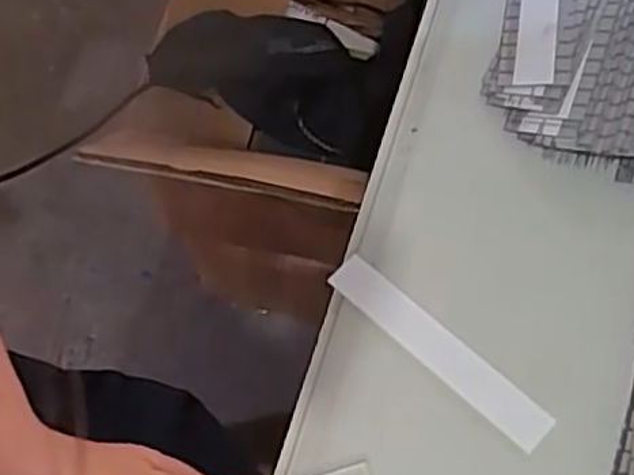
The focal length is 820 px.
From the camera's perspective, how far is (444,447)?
37.9 cm

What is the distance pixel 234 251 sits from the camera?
1048mm

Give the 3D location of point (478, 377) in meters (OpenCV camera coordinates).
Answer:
(0.077, 0.067, 0.390)

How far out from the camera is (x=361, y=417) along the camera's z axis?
0.387m

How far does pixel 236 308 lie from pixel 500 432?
91.1 centimetres

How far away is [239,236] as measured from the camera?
1010mm

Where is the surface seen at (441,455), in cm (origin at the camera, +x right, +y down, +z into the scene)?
(5.8, 10.1, 37.8)

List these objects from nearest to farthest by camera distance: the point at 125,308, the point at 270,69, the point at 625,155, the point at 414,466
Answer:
the point at 414,466 < the point at 625,155 < the point at 270,69 < the point at 125,308

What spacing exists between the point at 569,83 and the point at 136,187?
96.4cm

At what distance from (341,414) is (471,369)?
6.6cm

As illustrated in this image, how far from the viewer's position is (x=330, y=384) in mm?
394

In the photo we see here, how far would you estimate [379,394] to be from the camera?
38.9 cm

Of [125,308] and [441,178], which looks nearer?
[441,178]

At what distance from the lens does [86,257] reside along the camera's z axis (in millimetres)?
1341

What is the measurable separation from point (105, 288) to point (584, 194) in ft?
3.369

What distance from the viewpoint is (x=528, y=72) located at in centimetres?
45.1

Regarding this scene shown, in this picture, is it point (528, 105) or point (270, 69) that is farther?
point (270, 69)

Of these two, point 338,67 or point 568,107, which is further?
point 338,67

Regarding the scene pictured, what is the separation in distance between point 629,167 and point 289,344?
0.856 meters

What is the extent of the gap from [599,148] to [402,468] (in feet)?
0.634

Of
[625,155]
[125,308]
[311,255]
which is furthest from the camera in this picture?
[125,308]

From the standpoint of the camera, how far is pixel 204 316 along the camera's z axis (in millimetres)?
1283

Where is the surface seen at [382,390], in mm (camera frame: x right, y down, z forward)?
(31, 73, 390)
